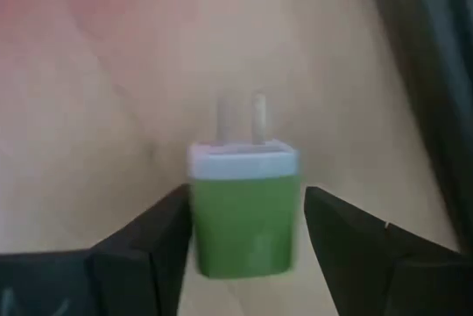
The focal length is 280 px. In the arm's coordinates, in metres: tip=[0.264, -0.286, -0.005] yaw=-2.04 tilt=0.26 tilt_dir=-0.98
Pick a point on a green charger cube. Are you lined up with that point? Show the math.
Green charger cube: pixel (244, 211)
Where the gripper would land: (250, 203)
Error right in the image: about -0.007 m
Error up in the image: about 0.004 m
Image right, in the arm's axes = (cos(yaw), sin(yaw)) = (cos(-2.04), sin(-2.04)) = (-0.452, -0.892)
Image up, in the arm's axes = (-sin(yaw), cos(yaw)) = (0.892, -0.452)
Move = error right * image right + error up * image up = -0.007 * (-0.452, -0.892) + 0.004 * (0.892, -0.452) = (0.007, 0.004) m
New position = tip + move = (0.264, -0.286) + (0.007, 0.004) = (0.271, -0.282) m
Distance to move = sqrt(0.007^2 + 0.004^2) = 0.008 m
Lined up (within 0.02 m)? 0.008 < 0.02, so yes
